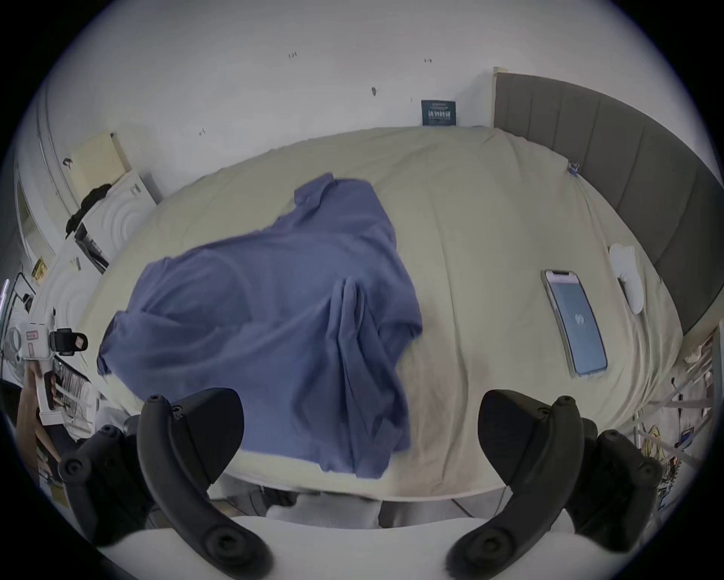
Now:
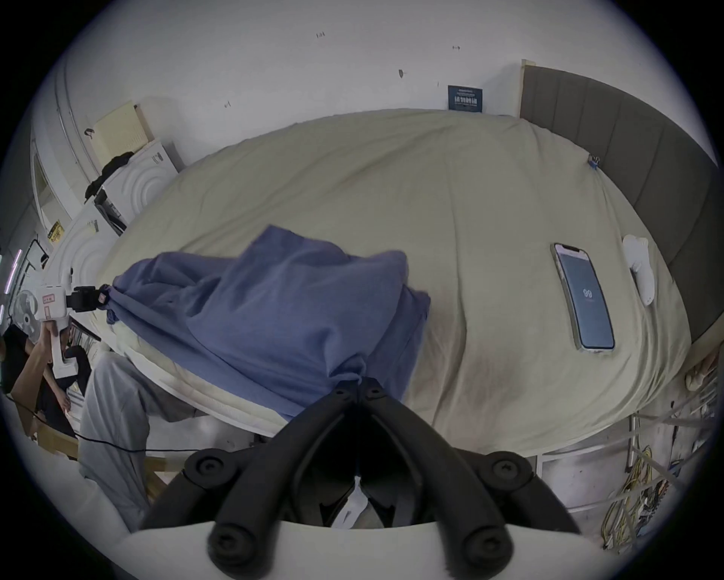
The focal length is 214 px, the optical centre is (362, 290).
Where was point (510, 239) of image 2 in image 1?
[503, 274]
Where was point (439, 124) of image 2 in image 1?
[418, 144]
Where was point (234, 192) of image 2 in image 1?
[214, 233]
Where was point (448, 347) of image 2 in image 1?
[451, 400]
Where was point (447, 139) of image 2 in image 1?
[428, 162]
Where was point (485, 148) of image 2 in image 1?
[467, 169]
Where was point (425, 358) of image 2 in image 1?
[431, 414]
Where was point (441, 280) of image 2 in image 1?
[439, 332]
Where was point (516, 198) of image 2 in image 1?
[504, 225]
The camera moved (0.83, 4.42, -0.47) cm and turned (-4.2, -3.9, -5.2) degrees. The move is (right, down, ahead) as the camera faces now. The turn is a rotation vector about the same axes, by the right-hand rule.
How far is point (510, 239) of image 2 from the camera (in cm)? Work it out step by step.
Match in image 1: (503, 274)
Lens distortion: too large to triangulate
Depth ~ 22.0 cm
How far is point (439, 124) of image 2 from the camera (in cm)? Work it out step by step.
Match in image 1: (418, 144)
Lens distortion: too large to triangulate
Depth ~ 48.6 cm
